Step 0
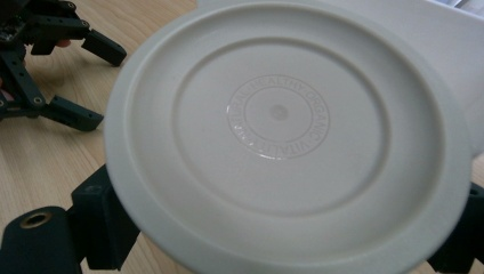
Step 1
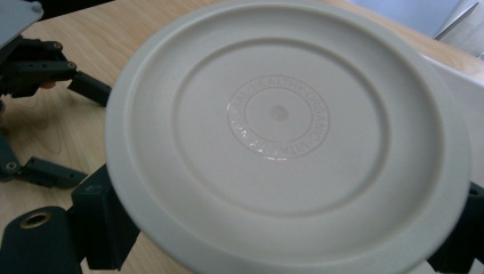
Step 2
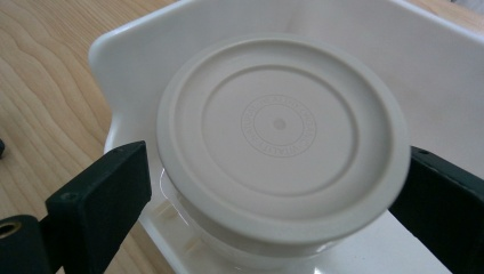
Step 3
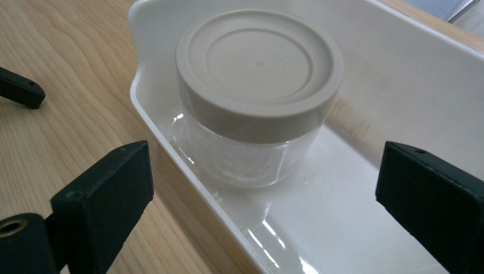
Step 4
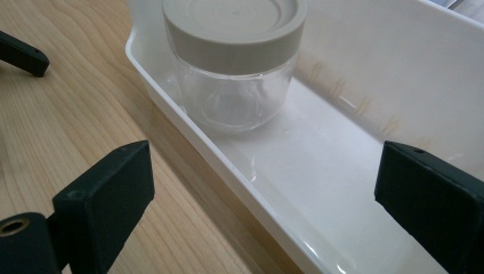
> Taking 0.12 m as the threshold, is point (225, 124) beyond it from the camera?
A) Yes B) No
A
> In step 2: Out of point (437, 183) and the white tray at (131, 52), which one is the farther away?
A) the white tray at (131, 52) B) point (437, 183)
A
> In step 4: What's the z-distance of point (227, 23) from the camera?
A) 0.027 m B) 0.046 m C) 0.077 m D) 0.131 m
D
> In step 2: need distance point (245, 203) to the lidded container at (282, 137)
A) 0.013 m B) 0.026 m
B
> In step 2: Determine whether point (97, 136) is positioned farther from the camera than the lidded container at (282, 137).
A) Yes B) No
A
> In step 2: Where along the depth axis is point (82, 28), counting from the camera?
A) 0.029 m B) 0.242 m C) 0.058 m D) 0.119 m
B
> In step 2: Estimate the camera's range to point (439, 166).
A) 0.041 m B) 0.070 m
B
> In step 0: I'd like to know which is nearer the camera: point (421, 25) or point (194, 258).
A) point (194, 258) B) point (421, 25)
A
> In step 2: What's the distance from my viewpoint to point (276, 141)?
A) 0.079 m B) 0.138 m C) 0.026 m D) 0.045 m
A
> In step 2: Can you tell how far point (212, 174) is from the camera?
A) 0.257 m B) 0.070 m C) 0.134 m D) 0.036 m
B
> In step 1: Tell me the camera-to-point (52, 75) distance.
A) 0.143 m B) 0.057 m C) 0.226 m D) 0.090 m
C
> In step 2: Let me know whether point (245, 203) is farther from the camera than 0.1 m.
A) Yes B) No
B
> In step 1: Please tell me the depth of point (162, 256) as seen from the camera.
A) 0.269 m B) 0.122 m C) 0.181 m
C
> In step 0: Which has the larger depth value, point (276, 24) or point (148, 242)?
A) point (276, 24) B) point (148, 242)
B
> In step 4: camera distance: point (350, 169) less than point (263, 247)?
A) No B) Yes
A
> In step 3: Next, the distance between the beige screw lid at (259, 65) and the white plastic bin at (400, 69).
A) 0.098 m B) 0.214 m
A
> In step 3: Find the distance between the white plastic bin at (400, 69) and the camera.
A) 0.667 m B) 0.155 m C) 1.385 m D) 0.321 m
B
